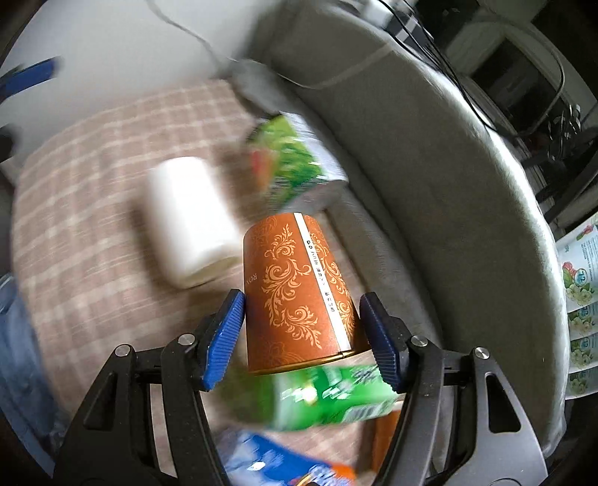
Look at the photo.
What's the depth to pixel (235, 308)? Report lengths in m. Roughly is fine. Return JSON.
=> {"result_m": 0.10}
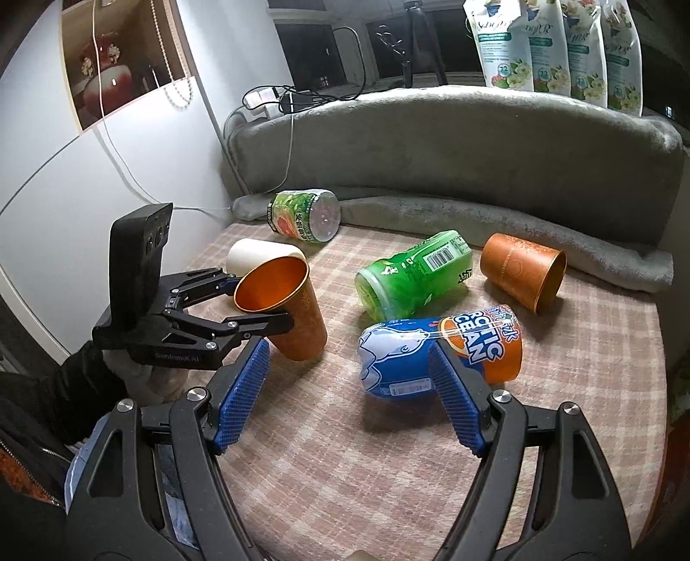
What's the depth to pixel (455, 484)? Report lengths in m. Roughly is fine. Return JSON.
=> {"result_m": 0.14}
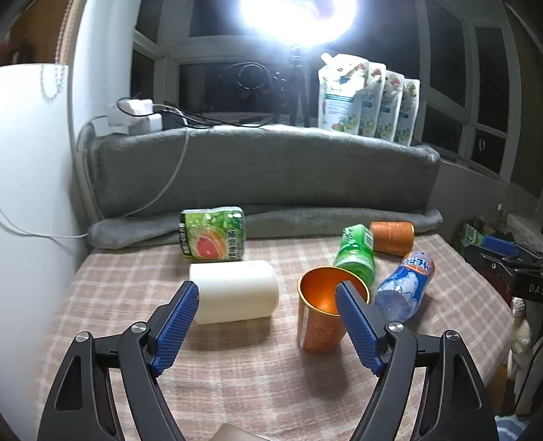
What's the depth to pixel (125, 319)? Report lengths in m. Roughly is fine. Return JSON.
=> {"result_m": 0.22}
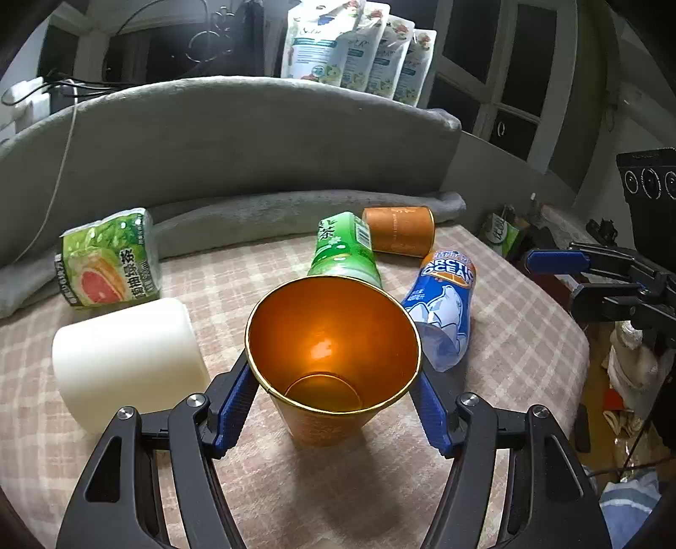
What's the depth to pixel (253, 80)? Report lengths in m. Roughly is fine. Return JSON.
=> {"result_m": 0.22}
